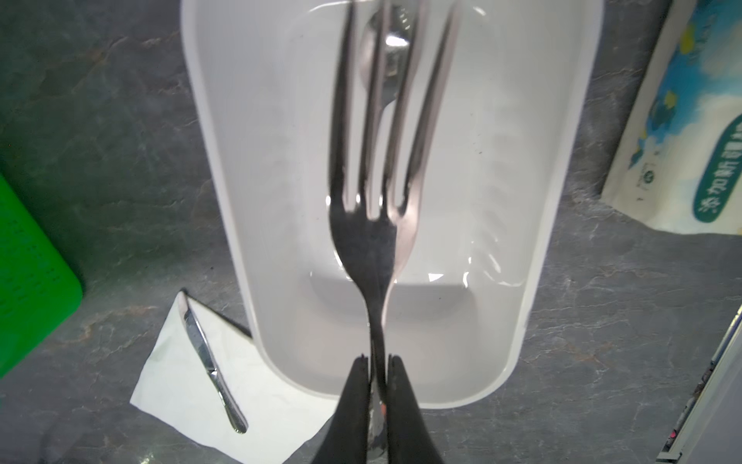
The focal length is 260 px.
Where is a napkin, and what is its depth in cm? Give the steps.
Location: (177, 386)
Endpoints: (154, 345), (303, 443)
Size in pixels = sqrt((303 - 154)**2 + (443 - 345)**2) = 178 px
Real size ~ 20.0 cm
Depth = focal length * real size / size in pixels = 260 * 20.0 / 178 = 29.2 cm
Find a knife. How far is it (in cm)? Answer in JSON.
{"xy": [209, 362], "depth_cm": 27.4}
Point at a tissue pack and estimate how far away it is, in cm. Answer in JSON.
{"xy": [682, 140], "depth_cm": 12.0}
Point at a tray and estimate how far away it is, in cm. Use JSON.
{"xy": [533, 281], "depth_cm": 13.2}
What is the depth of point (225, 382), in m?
0.29
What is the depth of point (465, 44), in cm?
15.4
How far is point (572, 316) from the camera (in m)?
0.22
